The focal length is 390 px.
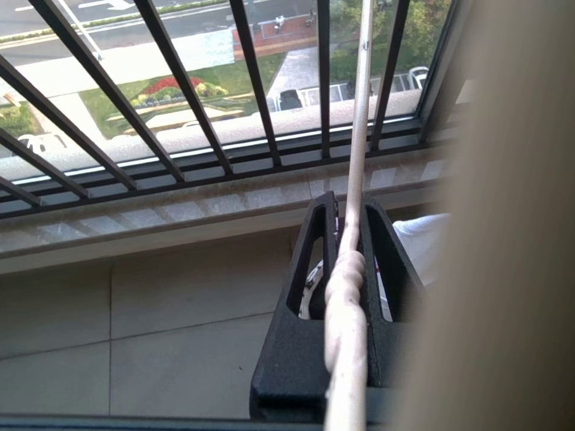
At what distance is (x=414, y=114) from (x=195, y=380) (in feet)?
3.149

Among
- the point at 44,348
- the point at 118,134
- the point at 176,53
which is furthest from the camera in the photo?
the point at 44,348

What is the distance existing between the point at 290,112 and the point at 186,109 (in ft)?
0.757

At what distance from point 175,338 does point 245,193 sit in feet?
1.627

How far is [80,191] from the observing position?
1.038 meters

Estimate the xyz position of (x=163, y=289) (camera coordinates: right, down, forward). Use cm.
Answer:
(-38.9, 23.3, 123.7)

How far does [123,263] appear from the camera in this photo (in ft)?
4.176

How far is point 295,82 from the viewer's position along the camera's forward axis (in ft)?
2.678

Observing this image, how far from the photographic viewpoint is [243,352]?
3.801 ft

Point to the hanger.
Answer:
(351, 179)

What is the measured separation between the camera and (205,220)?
1.081 m

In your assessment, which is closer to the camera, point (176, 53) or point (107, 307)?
point (176, 53)

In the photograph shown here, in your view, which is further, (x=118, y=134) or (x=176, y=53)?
(x=118, y=134)

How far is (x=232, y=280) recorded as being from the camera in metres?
1.236

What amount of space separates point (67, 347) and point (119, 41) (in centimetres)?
93.4

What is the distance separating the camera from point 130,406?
1.111 m

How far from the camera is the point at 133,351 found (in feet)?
3.843

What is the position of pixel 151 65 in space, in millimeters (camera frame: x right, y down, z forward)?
(-249, -277, 731)
